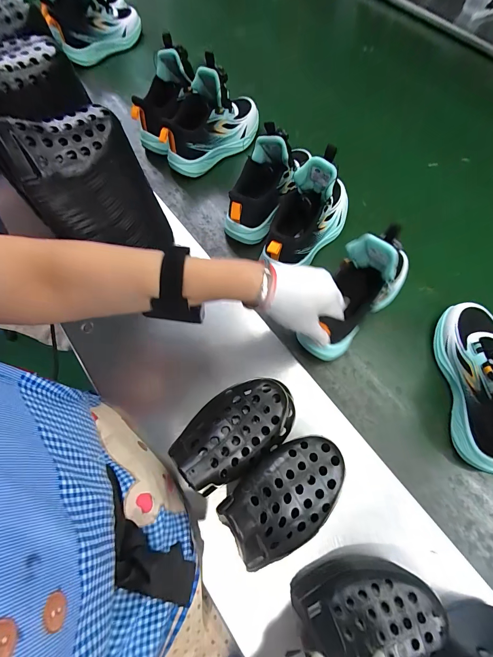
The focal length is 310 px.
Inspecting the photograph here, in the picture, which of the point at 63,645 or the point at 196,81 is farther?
the point at 196,81

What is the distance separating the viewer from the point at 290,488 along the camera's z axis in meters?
0.28

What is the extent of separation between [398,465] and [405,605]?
0.14m

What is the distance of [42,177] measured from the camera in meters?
0.32

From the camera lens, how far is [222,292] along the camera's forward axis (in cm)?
30.5

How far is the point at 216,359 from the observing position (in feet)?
1.50

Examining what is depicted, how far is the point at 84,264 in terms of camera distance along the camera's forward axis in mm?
276

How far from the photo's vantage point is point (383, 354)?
1.423 feet

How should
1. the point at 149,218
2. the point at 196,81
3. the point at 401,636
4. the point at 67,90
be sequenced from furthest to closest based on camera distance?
the point at 196,81 → the point at 149,218 → the point at 67,90 → the point at 401,636

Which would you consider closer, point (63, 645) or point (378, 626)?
point (63, 645)

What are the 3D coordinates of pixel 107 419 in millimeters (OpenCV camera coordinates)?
(-159, 104, 350)

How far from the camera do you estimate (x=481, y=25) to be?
680mm

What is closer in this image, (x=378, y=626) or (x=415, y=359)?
(x=378, y=626)

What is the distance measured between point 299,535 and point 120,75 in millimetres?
921

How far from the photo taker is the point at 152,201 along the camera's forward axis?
17.15 inches

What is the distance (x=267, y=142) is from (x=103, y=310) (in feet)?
1.05

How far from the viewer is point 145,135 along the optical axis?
55.6 centimetres

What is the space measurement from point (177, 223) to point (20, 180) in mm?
239

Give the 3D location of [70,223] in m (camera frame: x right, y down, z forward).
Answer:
(-0.205, -0.123, 0.359)

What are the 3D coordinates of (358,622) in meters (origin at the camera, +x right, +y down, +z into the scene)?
(0.095, 0.248, 0.260)

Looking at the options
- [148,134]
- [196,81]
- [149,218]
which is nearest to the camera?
[149,218]

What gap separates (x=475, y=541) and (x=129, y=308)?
45.7 centimetres

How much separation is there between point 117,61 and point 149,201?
50.6 cm
